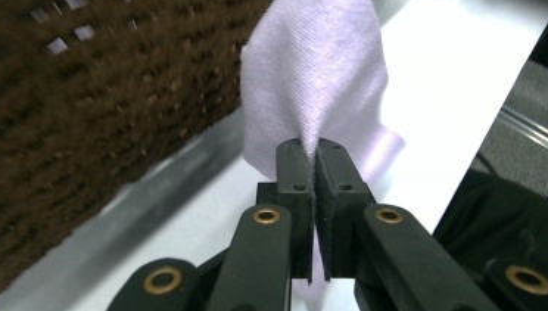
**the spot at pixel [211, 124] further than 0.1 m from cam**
Yep.

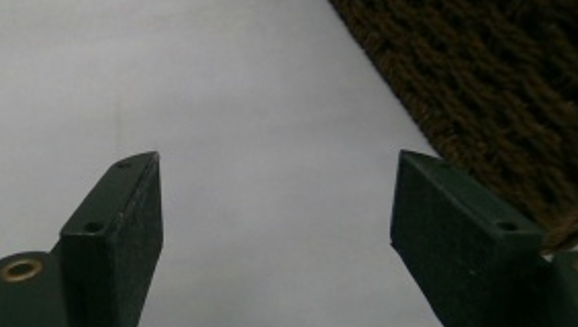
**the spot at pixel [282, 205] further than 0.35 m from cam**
Nope.

